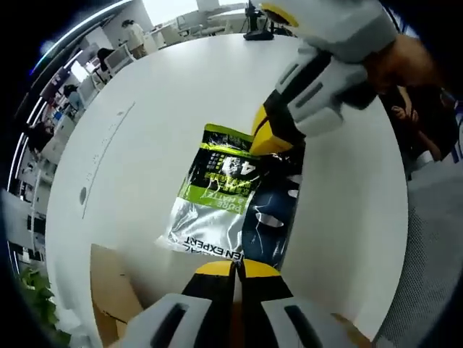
<question>Before I do anything, I need to know how wide the soft foil pouch @ (231, 199) is. (in centimeters)</question>
<answer>7.3</answer>
<question>How far is the soft foil pouch @ (231, 199) from me, looking through this camera? (in centimeters)</question>
<answer>14.7</answer>
